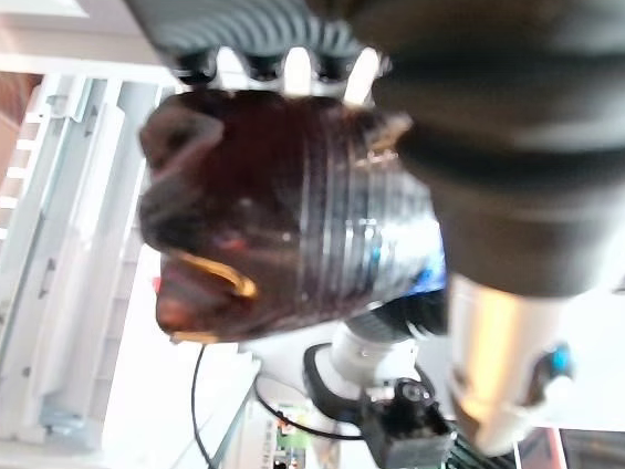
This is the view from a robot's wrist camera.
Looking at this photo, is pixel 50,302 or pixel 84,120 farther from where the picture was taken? Pixel 84,120.
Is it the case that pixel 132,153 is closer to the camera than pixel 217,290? No.
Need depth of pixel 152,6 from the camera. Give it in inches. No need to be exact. About 3in.
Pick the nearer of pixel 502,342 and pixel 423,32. Pixel 423,32.
